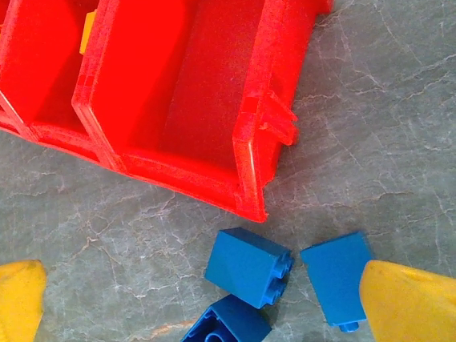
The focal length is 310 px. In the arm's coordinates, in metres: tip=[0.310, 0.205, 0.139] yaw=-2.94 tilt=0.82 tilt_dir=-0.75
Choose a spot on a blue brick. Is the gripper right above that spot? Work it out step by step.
Blue brick: at (230, 327)
Where the gripper would land: (306, 244)
Error right in the image ≈ -0.032 m
Error up in the image ≈ -0.041 m
Image right, in the arm's axes = (cos(yaw), sin(yaw)) = (cos(-2.94), sin(-2.94)) = (-0.980, -0.200)
Image up, in the arm's axes = (-sin(yaw), cos(yaw)) = (0.200, -0.980)
Move = error right * image right + error up * image up = -0.032 * (-0.980, -0.200) + (-0.041) * (0.200, -0.980) = (0.023, 0.047) m
Goal = tip + move = (0.310, 0.205) + (0.023, 0.047) = (0.333, 0.252) m
Distance to move = sqrt(0.023^2 + 0.047^2) = 0.052 m
Lined up (within 0.02 m)? 0.052 >= 0.02, so no
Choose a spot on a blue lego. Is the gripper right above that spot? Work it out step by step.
Blue lego: at (248, 265)
Where the gripper would land: (306, 244)
Error right in the image ≈ -0.025 m
Error up in the image ≈ -0.010 m
Image right, in the arm's axes = (cos(yaw), sin(yaw)) = (cos(-2.94), sin(-2.94)) = (-0.980, -0.200)
Image up, in the arm's axes = (-sin(yaw), cos(yaw)) = (0.200, -0.980)
Move = error right * image right + error up * image up = -0.025 * (-0.980, -0.200) + (-0.010) * (0.200, -0.980) = (0.022, 0.015) m
Goal = tip + move = (0.310, 0.205) + (0.022, 0.015) = (0.332, 0.220) m
Distance to move = sqrt(0.022^2 + 0.015^2) = 0.027 m
Lined up (within 0.02 m)? 0.027 >= 0.02, so no
